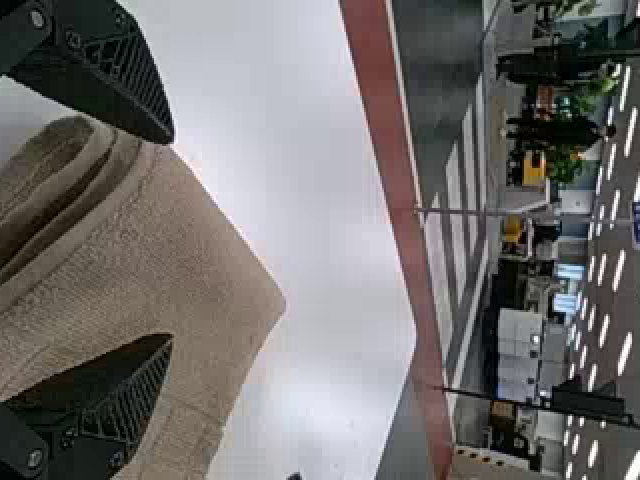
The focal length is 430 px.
The distance from the camera to the spot at <433, 371> is 4.6 metres.
Seen from the camera, the spot at <527, 289> lies at a depth of 7.8 metres.
The 3D distance between the spot at <129, 267> and the spot at <259, 293> comes to 0.1 metres.
Of the spot at <319, 91> and the spot at <129, 267>, the lower depth value goes to the spot at <129, 267>.
The depth of the spot at <485, 25> minus the depth of the spot at <259, 293> comes out to 5.6 metres.
The spot at <631, 159> has a depth from the camera of 6.8 metres.
